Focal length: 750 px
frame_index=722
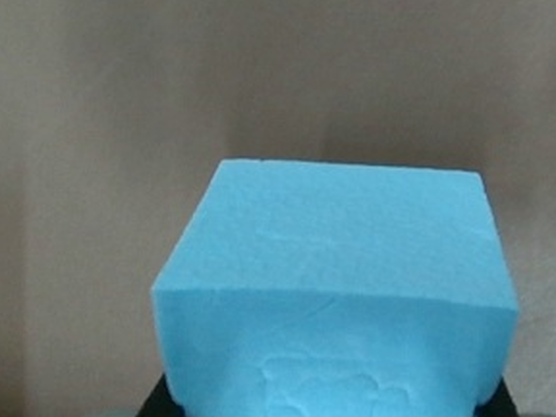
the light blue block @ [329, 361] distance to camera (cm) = 12.8
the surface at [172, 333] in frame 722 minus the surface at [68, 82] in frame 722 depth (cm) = -7.0
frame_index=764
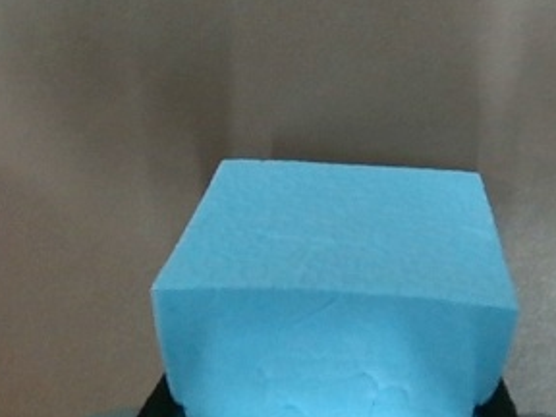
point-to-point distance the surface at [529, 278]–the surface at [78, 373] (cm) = 12.5
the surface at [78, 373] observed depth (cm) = 22.0
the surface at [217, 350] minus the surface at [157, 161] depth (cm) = -6.1
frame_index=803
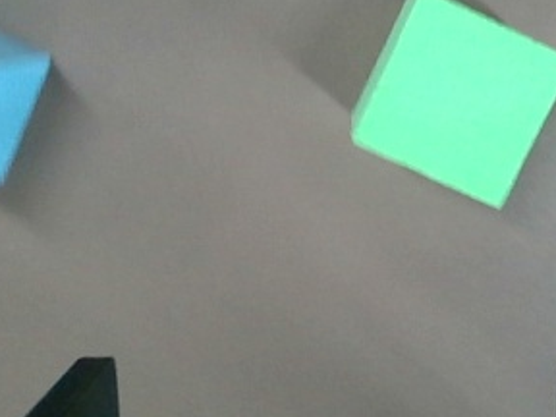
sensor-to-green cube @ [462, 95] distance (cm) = 25.6
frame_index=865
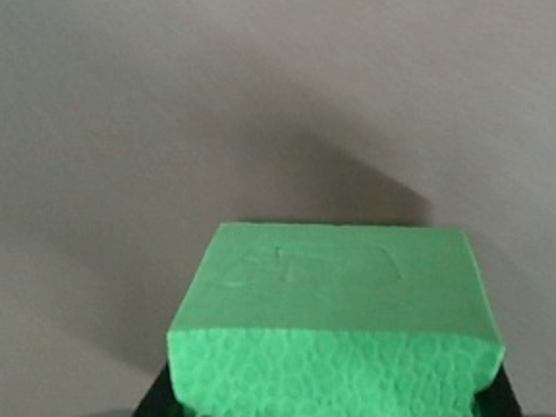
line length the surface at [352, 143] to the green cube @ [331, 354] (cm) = 7.7
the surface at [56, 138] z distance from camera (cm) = 20.0
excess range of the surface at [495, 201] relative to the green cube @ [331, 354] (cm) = 6.5
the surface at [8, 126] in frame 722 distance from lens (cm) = 20.8
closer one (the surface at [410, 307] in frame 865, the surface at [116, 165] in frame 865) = surface at [410, 307] in frame 865
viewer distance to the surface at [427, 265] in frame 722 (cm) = 13.0
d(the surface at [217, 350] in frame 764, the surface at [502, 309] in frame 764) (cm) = 4.7
